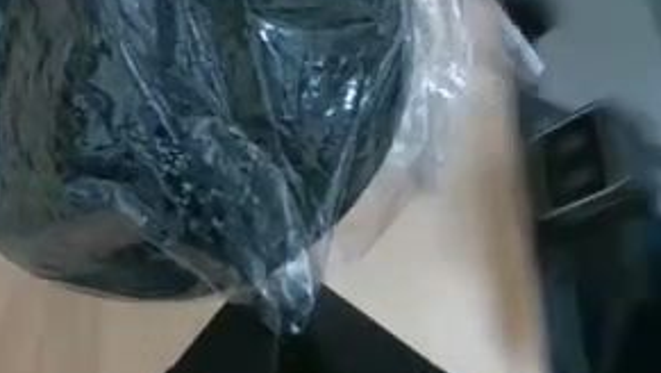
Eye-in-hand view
Operator: I'm wondering how far pixel (212,344) is from pixel (544,337). I need it in inches. No need to be exact. Number only.
Robot: 11
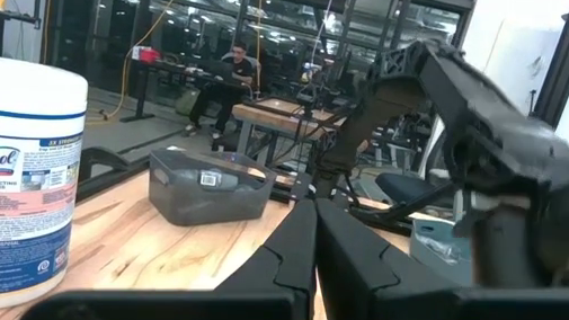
Operator: I'm wondering how far pixel (343,269) is from pixel (97,65). I need it in inches. No need to be exact. Number only.
Robot: 178
